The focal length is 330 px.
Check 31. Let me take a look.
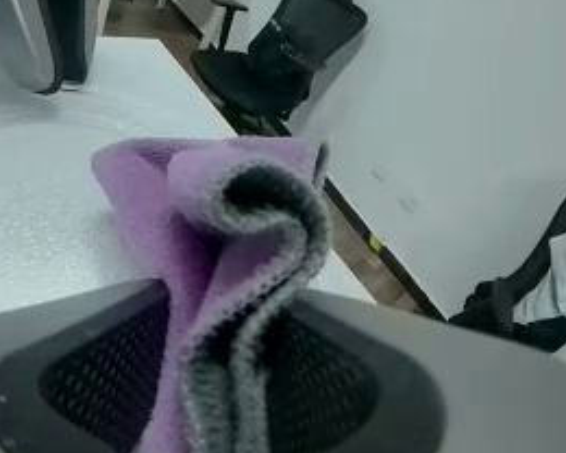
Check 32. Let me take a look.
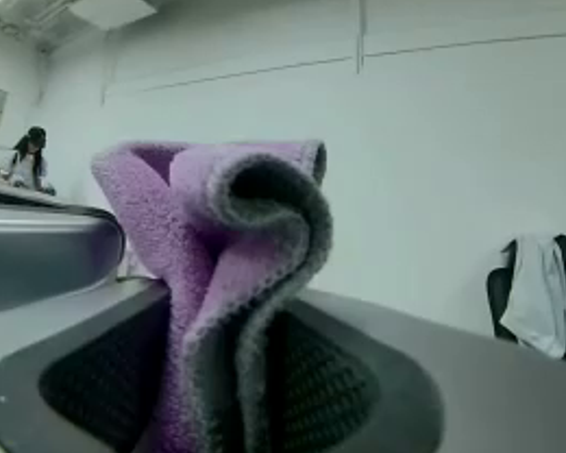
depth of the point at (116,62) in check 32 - 2.83 meters.
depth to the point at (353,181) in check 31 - 1.97 meters.
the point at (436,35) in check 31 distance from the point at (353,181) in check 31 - 0.93 meters.
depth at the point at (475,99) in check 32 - 1.55 meters.
